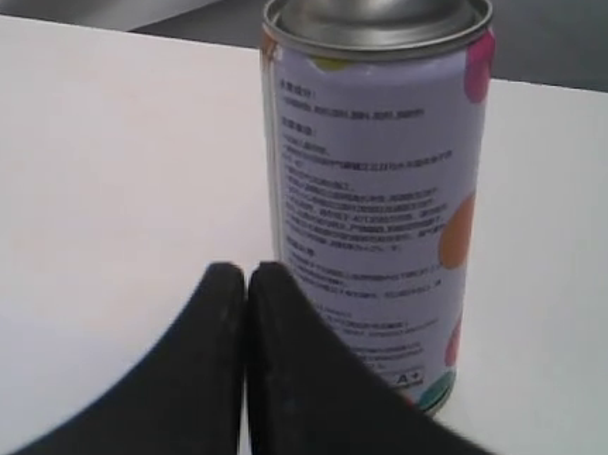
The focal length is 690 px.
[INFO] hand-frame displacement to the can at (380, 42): 3 centimetres to the right / 4 centimetres up / 6 centimetres forward
